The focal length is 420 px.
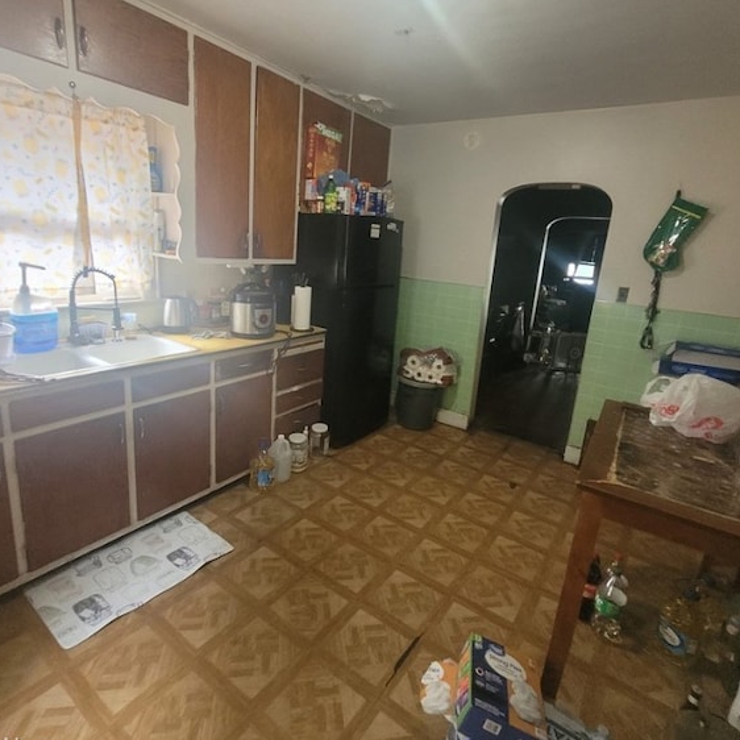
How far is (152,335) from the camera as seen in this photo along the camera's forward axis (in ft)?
7.34

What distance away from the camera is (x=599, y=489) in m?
1.24

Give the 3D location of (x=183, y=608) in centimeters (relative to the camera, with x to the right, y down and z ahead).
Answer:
(-73, 94, 168)

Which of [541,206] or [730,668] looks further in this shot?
[541,206]

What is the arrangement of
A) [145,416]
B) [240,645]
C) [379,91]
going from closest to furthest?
[240,645]
[145,416]
[379,91]

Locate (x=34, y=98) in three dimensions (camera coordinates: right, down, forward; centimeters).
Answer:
(-141, -114, 167)

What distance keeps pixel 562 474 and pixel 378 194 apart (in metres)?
2.35

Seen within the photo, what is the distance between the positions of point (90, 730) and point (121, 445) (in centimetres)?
96

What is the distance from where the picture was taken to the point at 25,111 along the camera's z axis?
166 cm

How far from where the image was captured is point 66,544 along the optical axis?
1.74 metres

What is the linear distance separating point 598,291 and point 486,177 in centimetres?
118

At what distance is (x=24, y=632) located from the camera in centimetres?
153

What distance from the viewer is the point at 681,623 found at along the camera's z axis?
5.72ft

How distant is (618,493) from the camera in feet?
4.02

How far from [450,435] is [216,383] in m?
1.97

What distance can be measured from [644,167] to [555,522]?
224cm

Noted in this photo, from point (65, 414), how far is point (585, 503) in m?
1.87

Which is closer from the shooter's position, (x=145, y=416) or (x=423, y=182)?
(x=145, y=416)

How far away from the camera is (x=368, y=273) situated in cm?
286

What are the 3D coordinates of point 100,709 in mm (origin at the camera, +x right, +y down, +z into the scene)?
(-827, 1036, 1321)

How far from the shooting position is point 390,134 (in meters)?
3.45

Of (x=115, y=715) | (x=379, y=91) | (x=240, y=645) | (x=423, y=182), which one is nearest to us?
(x=115, y=715)

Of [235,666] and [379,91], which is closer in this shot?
[235,666]
